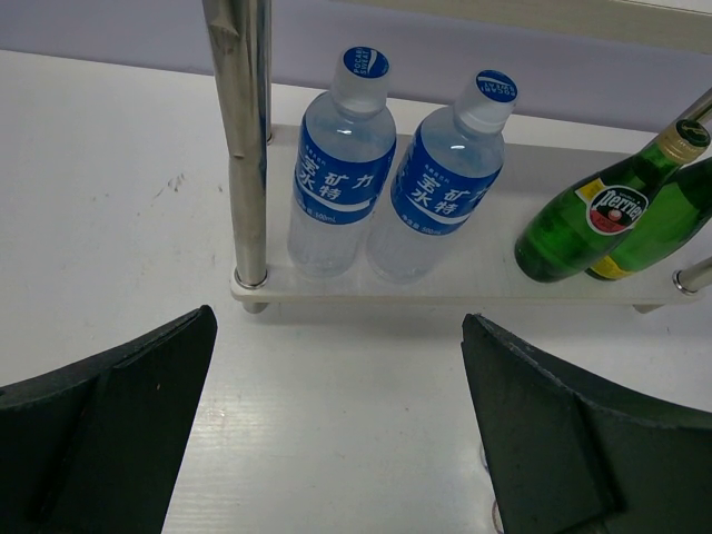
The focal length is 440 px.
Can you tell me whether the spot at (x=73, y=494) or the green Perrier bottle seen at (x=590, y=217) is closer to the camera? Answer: spot at (x=73, y=494)
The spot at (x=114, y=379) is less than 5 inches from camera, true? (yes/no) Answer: yes
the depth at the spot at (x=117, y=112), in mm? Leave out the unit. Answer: 512
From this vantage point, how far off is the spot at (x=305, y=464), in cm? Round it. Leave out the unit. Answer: 39
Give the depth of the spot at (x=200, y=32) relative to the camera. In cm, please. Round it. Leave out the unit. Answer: 51
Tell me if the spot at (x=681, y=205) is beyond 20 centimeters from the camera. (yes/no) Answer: yes
